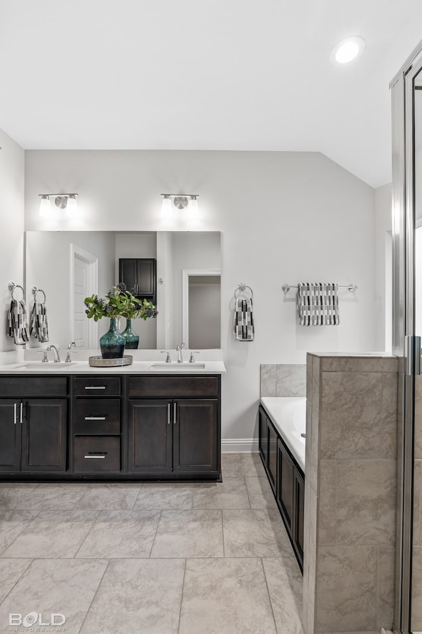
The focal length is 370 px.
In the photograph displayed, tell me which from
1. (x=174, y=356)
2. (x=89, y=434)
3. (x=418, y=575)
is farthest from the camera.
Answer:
(x=174, y=356)

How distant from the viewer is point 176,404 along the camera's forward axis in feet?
8.94

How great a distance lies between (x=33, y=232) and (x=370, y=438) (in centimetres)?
317

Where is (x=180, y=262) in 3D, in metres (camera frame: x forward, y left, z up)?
(3.33, 0.27, 0.48)

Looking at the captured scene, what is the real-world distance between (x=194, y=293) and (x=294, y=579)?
2.19m

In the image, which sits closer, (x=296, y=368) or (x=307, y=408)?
(x=307, y=408)

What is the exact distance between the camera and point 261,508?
2358 millimetres

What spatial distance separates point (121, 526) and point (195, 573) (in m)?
0.60

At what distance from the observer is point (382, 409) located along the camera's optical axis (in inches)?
51.6

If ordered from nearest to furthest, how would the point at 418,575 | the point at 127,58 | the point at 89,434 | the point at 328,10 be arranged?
the point at 418,575
the point at 328,10
the point at 127,58
the point at 89,434

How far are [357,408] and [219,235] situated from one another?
2.32 metres

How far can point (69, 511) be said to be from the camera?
7.71 ft

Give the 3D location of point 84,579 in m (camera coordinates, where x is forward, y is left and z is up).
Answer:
(1.74, 0.59, -1.22)

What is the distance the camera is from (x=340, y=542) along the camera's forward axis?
1.31 metres

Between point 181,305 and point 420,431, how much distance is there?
7.65 ft

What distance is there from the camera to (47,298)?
3300mm

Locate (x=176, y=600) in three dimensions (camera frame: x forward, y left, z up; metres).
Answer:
(1.61, 0.15, -1.22)

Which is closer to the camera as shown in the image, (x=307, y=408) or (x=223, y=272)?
(x=307, y=408)

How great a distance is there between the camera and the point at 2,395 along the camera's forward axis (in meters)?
2.70

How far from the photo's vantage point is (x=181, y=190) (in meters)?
3.35

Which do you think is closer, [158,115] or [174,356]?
[158,115]

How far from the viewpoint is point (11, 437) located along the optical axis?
8.94 feet

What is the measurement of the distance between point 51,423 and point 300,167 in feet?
9.72
